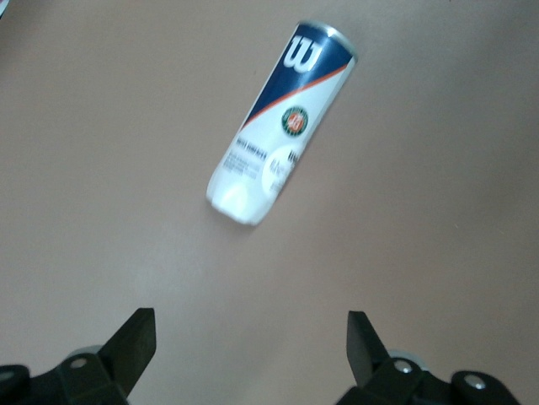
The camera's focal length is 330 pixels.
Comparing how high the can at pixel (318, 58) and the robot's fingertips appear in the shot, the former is higher.
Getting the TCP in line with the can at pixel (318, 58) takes 6 cm right and 19 cm up.
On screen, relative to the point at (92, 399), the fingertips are higher.
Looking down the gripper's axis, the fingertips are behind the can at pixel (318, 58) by 17 cm.
